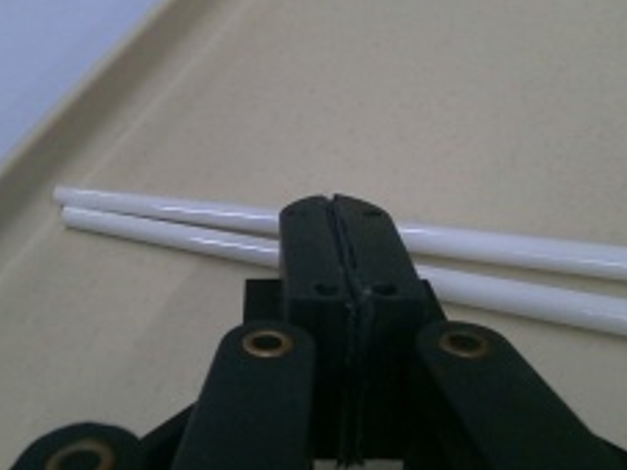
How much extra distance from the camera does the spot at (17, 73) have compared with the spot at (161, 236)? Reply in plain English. My estimate is 2.4 cm.
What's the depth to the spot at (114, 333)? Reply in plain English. The camera is 10.9 cm from the spot at (114, 333).
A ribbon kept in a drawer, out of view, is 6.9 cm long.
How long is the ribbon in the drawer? 6.9 cm
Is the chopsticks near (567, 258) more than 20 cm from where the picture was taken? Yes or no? no
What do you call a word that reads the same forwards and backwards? A palindrome
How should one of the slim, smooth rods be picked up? Grip it gently but firmly near the middle so it doesn't roll or slip.
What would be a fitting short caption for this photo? Gripper above two white sticks
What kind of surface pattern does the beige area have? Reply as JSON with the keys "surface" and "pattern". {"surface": "beige", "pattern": "fine speckles"}
